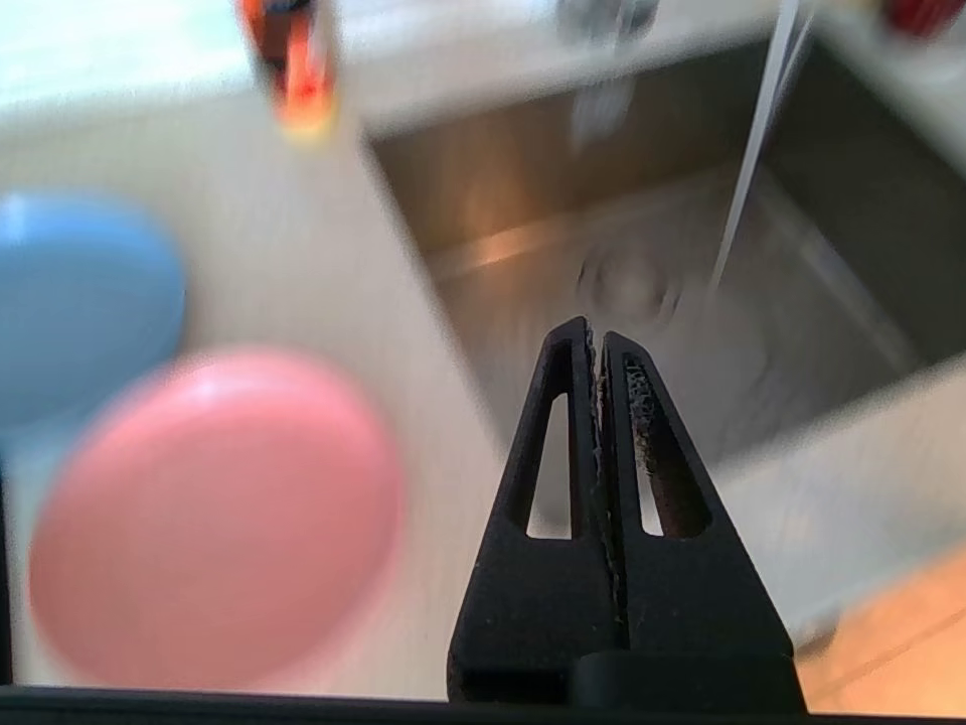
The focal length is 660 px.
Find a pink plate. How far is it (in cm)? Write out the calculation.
Location: (217, 532)
Opposite edges: (39, 517), (397, 522)
Size in the image = √((397 - 39)² + (522 - 517)²) = 358 px
True size ≈ 21.5 cm
Distance from the camera = focal length × true size / size in the image = 660 × 21.5 / 358 = 39.6 cm
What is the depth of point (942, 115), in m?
0.63
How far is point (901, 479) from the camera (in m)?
0.43
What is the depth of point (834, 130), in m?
0.71
